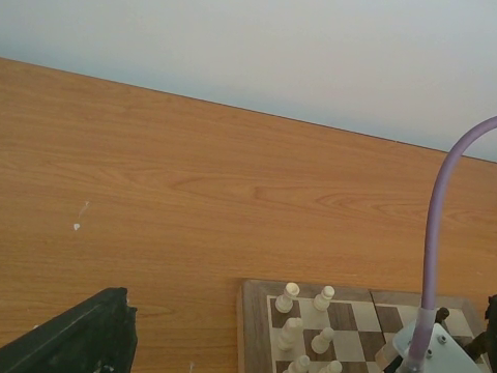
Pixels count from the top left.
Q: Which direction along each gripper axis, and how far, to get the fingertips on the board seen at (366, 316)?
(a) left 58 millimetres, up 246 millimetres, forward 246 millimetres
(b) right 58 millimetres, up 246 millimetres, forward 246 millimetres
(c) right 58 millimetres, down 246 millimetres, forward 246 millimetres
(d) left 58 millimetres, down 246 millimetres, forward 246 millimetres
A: c
